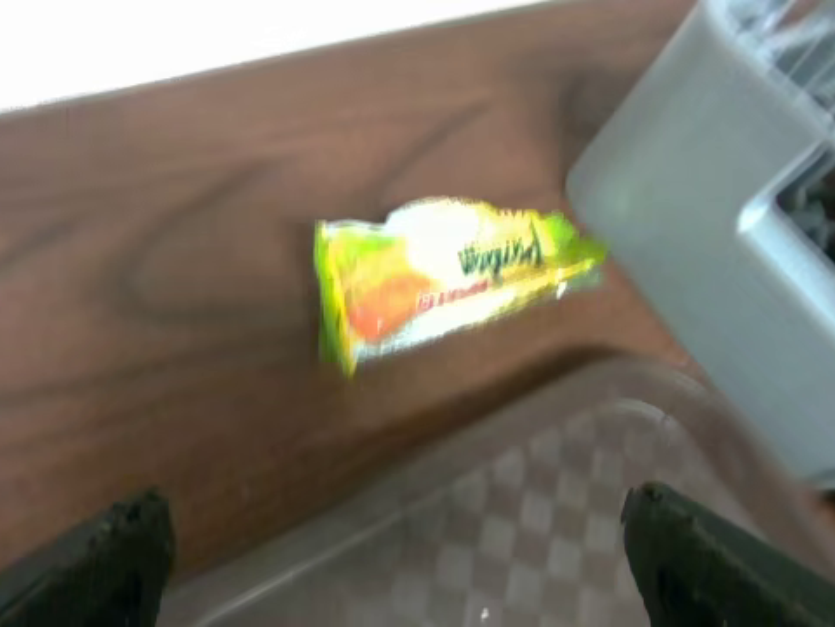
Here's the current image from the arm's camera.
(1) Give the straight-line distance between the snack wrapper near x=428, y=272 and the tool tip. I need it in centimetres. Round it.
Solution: approximately 15 cm
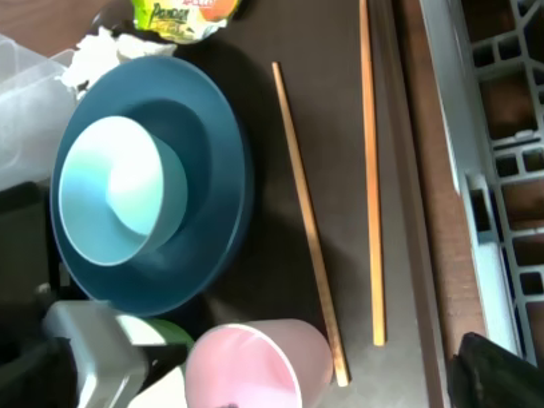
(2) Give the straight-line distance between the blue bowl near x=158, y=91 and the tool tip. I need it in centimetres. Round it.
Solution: approximately 31 cm
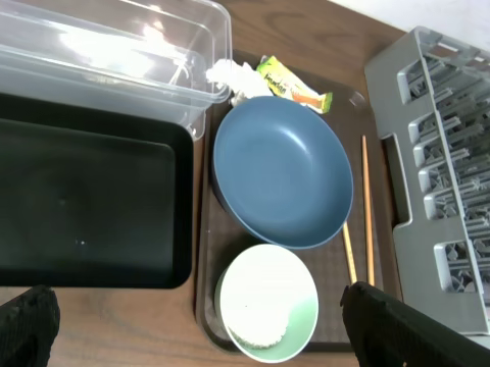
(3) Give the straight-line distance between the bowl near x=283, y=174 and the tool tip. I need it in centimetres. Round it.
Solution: approximately 39 cm
